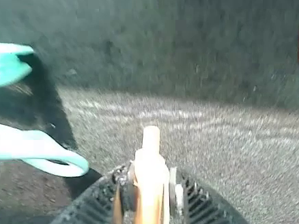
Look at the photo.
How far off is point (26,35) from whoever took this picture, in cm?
21.6
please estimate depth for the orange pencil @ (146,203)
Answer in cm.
12.5
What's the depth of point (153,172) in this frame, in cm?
12.8
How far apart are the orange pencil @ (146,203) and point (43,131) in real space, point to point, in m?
0.119
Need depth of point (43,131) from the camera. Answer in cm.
21.7
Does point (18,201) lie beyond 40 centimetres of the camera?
Nope.
